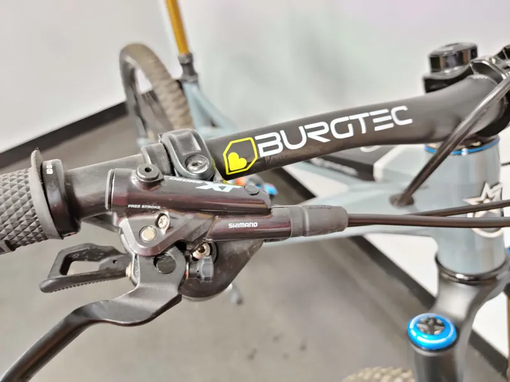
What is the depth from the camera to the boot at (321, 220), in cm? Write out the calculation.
Opposite edges: (290, 221), (348, 218)
Actual size across the view ≈ 2.6 cm
Apparent size = √((348 − 290)² + (221 − 218)²) = 58 px
Focal length ≈ 400 px
Depth = focal length × actual size ÷ apparent size = 400 × 2.6 ÷ 58 = 17.9 cm
